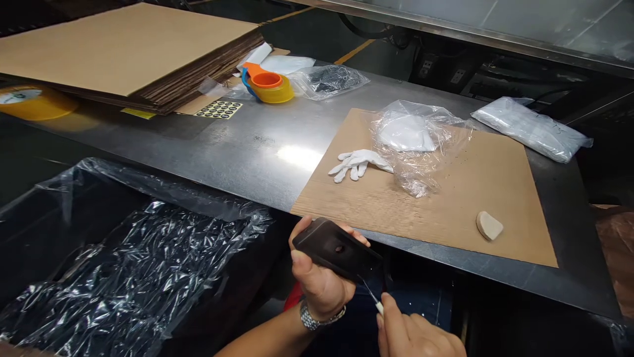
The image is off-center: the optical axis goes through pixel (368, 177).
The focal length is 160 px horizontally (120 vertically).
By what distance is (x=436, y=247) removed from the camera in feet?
1.016

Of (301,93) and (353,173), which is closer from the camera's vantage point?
(353,173)

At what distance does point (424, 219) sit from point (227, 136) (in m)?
0.543

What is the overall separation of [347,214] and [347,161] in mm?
156

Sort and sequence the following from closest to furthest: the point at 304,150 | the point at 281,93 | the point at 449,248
the point at 449,248 → the point at 304,150 → the point at 281,93

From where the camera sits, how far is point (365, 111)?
1.543 ft

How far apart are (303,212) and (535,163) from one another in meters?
0.639

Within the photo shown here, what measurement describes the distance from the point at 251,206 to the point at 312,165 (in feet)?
0.613

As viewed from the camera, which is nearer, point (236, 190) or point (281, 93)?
point (236, 190)

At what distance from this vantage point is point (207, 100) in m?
0.448

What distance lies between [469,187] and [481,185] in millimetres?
34

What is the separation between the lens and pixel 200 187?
1.219 ft

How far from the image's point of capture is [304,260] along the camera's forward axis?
5.85 inches

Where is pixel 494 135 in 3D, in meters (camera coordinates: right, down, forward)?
(0.387, -0.173, 0.483)

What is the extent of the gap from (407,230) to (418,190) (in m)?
0.115

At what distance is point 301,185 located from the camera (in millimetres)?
348

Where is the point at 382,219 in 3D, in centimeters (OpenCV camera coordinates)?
(3.0, 11.2, 32.4)

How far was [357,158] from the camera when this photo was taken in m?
0.365

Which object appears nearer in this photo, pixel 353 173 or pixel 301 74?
pixel 353 173

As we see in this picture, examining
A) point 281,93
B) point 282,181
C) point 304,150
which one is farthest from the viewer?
point 281,93

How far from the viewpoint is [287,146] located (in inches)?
15.65

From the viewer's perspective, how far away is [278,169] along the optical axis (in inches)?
14.28

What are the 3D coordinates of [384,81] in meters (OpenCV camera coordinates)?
(0.059, -0.472, 0.579)
